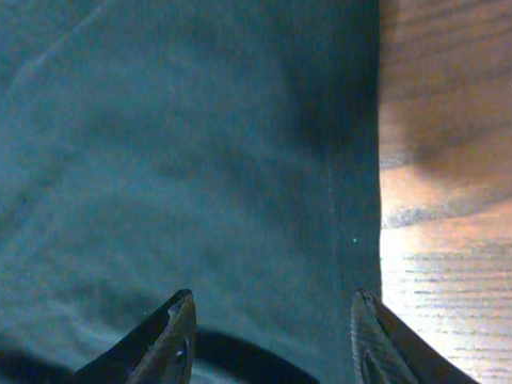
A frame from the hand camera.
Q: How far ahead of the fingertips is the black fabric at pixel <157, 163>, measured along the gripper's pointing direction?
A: 8.9 centimetres
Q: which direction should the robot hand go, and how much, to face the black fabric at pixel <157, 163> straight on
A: 5.8 centimetres to the left and 1.2 centimetres up
